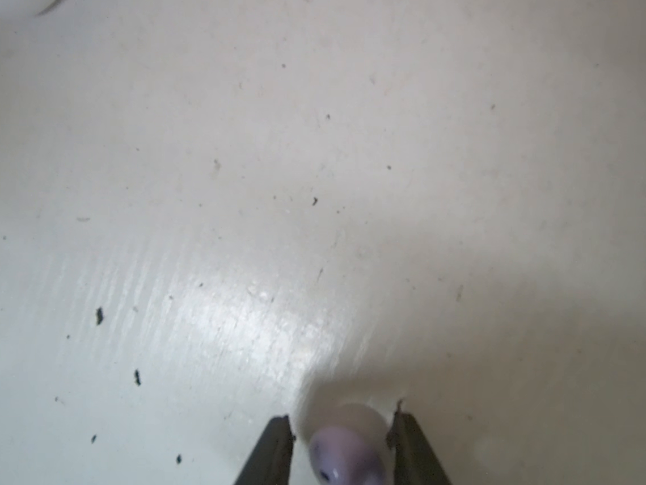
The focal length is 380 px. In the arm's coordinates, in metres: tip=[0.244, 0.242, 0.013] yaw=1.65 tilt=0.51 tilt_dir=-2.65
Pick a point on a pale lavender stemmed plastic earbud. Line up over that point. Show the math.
Pale lavender stemmed plastic earbud: at (348, 465)
Going straight down, the gripper lands at: (337, 436)
Offset right in the image ≈ 0.004 m
Offset up in the image ≈ -0.006 m
Image right, in the arm's axes = (cos(yaw), sin(yaw)) = (cos(1.65), sin(1.65)) = (-0.079, 0.997)
Image up, in the arm's axes = (-sin(yaw), cos(yaw)) = (-0.997, -0.079)
Move = offset right * image right + offset up * image up = 0.004 * (-0.079, 0.997) + (-0.006) * (-0.997, -0.079) = (0.006, 0.004) m
Goal = tip + move = (0.244, 0.242) + (0.006, 0.004) = (0.250, 0.246) m
Length of the move = sqrt(0.006^2 + 0.004^2) = 0.007 m
Lined up already (within 0.02 m)? 0.007 < 0.02, so yes
